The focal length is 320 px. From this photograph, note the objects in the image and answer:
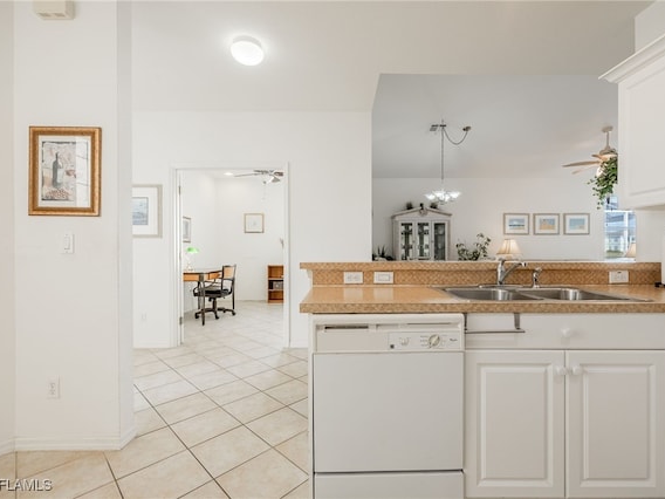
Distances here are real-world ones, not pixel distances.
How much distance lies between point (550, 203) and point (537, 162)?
1042 millimetres

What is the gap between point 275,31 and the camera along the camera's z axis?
7.72 feet

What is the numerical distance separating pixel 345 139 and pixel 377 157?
8.88ft

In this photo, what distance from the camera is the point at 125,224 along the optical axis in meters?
1.88

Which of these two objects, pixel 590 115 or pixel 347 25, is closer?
pixel 347 25

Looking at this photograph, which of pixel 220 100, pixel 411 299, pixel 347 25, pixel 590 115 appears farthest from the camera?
pixel 590 115

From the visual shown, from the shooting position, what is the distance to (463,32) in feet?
7.39

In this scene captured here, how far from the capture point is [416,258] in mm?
6331

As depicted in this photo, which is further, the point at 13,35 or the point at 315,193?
the point at 315,193

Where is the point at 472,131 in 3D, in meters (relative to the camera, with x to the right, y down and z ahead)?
(2.35, -1.97, 5.17)

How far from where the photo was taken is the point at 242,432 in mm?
1929

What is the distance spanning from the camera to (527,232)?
21.3 ft

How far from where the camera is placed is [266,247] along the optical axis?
687 cm

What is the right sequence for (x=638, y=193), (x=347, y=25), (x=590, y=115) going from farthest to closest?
(x=590, y=115) → (x=347, y=25) → (x=638, y=193)

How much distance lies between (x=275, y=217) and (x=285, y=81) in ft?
13.5

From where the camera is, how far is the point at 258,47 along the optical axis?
242 cm

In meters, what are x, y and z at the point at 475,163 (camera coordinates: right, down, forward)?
(2.84, -1.70, 6.11)

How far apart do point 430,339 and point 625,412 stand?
2.77 feet

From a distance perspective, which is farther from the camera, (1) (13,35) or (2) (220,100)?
(2) (220,100)

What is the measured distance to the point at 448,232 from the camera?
20.8ft

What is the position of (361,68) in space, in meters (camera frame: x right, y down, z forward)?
(0.25, -1.56, 2.71)

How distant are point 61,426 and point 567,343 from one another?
102 inches

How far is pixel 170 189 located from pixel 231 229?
3337 mm
